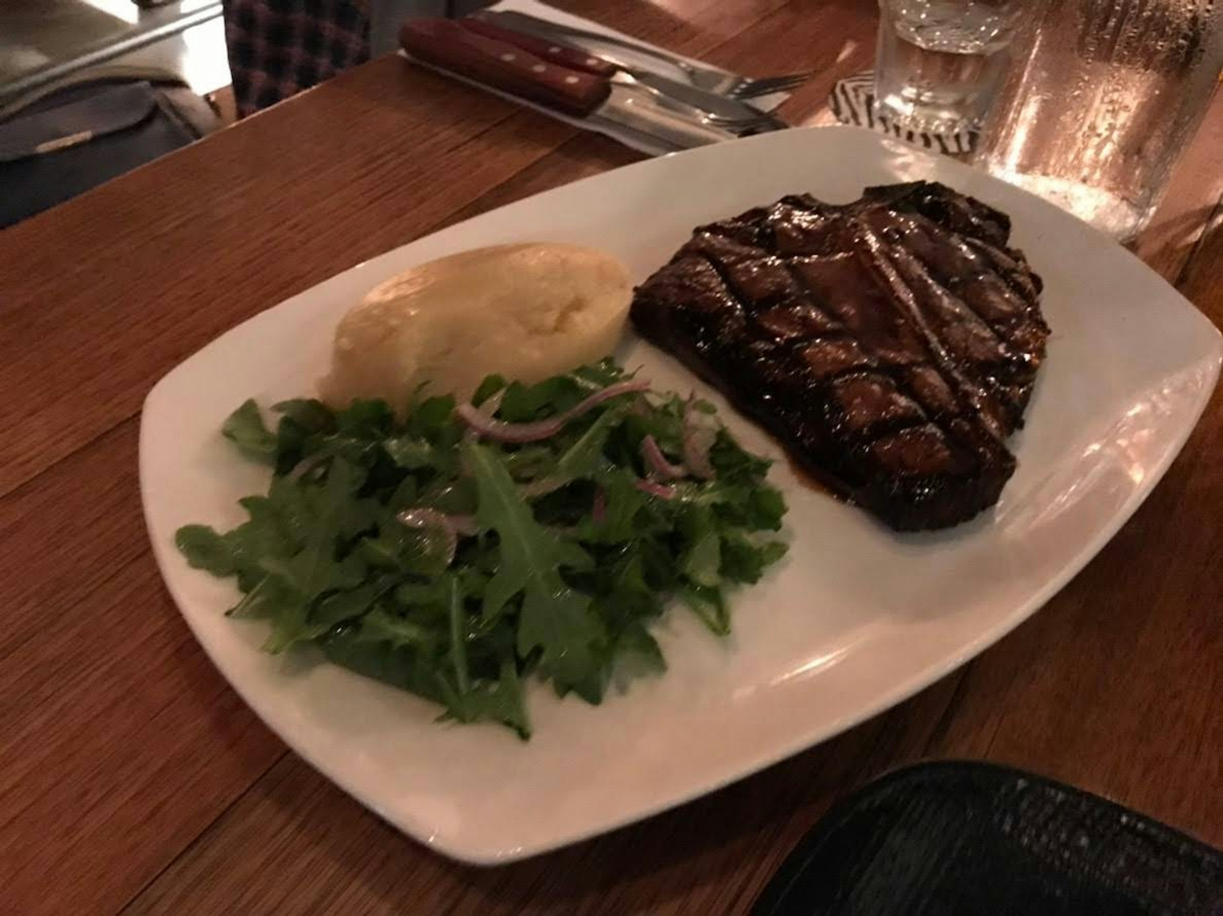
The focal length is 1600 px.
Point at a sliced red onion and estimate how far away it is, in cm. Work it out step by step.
Position in the image: (543, 424)
Endpoints: (472, 429), (648, 388)
Size in pixels = sqrt((648 - 472)**2 + (429 - 388)**2) = 181 px
Actual size ~ 5.8 cm
Distance from the camera = focal length * actual size / size in pixels = 1600 * 5.8 / 181 = 51.3 cm
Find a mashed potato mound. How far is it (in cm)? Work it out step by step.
Position in the image: (478, 323)
Endpoints: (332, 360), (630, 284)
Size in pixels = sqrt((630 - 332)**2 + (360 - 284)**2) = 308 px
Actual size ~ 10.6 cm
Distance from the camera = focal length * actual size / size in pixels = 1600 * 10.6 / 308 = 55.1 cm
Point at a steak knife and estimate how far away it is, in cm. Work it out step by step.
Position in the image: (553, 82)
Endpoints: (401, 31), (734, 138)
Size in pixels = sqrt((734 - 401)**2 + (138 - 31)**2) = 350 px
Actual size ~ 16.0 cm
Distance from the camera = focal length * actual size / size in pixels = 1600 * 16.0 / 350 = 73.1 cm
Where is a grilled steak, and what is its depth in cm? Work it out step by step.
Position in the image: (866, 340)
Endpoints: (675, 256), (1020, 414)
Size in pixels = sqrt((1020 - 675)**2 + (414 - 256)**2) = 379 px
Actual size ~ 13.4 cm
Distance from the camera = focal length * actual size / size in pixels = 1600 * 13.4 / 379 = 56.6 cm
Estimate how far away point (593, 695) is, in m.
0.464
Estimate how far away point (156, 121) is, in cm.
89.0
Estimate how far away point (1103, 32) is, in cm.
66.4
